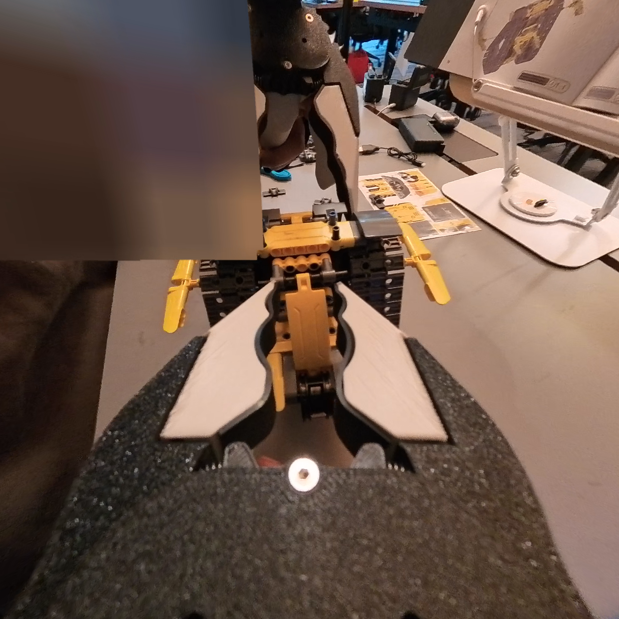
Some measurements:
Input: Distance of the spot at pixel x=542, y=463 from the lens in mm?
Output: 196 millimetres
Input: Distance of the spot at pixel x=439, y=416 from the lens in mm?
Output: 68 millimetres
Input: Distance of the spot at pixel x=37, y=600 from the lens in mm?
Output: 40 millimetres
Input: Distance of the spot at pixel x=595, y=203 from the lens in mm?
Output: 401 millimetres
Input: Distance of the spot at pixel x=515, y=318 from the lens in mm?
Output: 278 millimetres
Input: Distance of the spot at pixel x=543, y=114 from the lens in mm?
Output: 270 millimetres
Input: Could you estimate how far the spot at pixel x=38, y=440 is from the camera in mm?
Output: 182 millimetres
